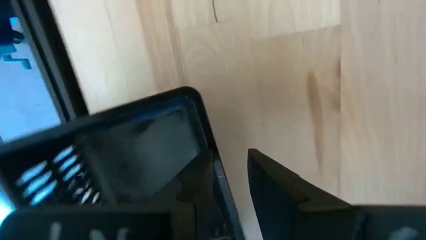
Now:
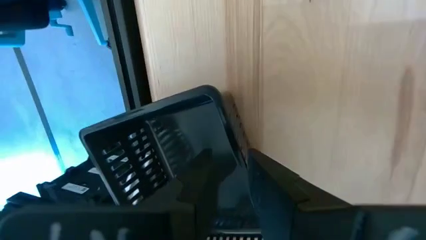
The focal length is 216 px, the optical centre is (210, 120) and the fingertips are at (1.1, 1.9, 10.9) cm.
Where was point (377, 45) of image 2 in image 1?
[280, 55]
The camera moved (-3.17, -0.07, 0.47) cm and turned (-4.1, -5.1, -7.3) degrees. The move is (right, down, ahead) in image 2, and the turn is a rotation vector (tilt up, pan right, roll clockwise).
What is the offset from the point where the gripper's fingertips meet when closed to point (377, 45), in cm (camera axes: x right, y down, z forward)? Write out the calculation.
Match in image 1: (280, 55)
Lens distortion: small
Without the rotation = (280, 55) rotated by (4.1, 5.1, 7.3) degrees = (313, 46)
Disparity in x = 313 - 377 = -64 px
Pixels from centre = 313 - 210 = 103 px
Depth = (focal length × move right - pixels from centre × move ahead) / disparity = (216 × (-3.17) - 103 × 0.47) / (-64) = (-684.72 - 48.41) / (-64) = -733.13 / (-64) = 11.5 cm
Right of the camera = (x - centre x) × depth / focal length = (377 - 210) × 11.5 / 216 = 8.9 cm
Down from the camera = (y - centre y) × depth / focal length = (45 - 120) × 11.5 / 216 = -4.0 cm
From the fingertips = (right, down, depth) - fingertips = (8.9, -4.0, 11.5) - (1.1, 1.9, 10.9) = (7.8, -5.9, 0.6) cm
Between the fingers? no
